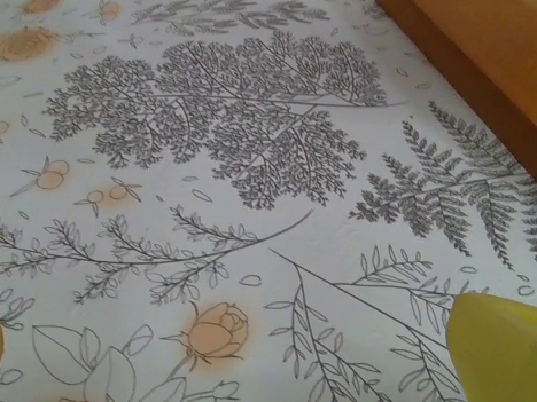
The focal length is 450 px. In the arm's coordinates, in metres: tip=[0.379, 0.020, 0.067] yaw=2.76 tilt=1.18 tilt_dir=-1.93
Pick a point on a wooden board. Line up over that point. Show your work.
Wooden board: at (488, 9)
Going straight down, the gripper lands at: (234, 385)
Error right in the image ≈ 0.122 m
Error up in the image ≈ 0.148 m
Image right, in the arm's axes = (cos(yaw), sin(yaw)) = (cos(2.76), sin(2.76)) = (-0.928, 0.372)
Image up, in the arm's axes = (-sin(yaw), cos(yaw)) = (-0.372, -0.928)
Move = error right · image right + error up · image up = 0.122 · (-0.928, 0.372) + 0.148 · (-0.372, -0.928) = (-0.168, -0.092) m
Target = tip + move = (0.379, 0.020) + (-0.168, -0.092) = (0.211, -0.072) m
Length of the move = √((-0.168)² + (-0.092)²) = 0.192 m
Lined up before moving (within 0.02 m)? 0.192 ≥ 0.02, so no
